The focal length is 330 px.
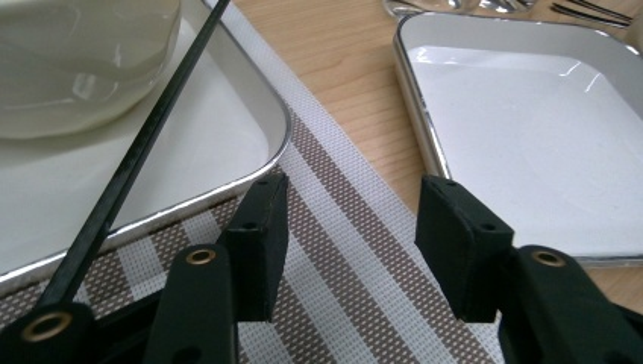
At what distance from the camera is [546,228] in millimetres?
136

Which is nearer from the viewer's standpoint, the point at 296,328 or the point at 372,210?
the point at 296,328

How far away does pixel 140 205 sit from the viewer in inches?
4.79

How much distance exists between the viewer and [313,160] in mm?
147

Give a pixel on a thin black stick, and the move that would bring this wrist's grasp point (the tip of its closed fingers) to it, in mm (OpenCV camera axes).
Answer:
[129,170], offset (-71, -12, -10)

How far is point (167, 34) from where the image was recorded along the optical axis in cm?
12.0

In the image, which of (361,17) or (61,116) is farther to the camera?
(361,17)

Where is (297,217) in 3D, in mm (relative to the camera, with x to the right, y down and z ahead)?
(-10, 13, 130)

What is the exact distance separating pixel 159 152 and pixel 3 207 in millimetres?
53

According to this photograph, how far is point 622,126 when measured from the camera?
183mm

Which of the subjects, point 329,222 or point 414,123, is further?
point 414,123

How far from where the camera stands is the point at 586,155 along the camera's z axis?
0.546 feet

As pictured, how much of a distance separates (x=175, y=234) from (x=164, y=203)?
0.01m

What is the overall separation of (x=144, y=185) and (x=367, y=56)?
0.14 metres

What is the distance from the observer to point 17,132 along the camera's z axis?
4.31 inches

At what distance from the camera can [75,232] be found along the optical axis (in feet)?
0.37

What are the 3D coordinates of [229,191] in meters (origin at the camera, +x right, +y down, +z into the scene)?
(-0.033, 0.003, 0.119)

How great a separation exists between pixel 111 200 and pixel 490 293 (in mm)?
104
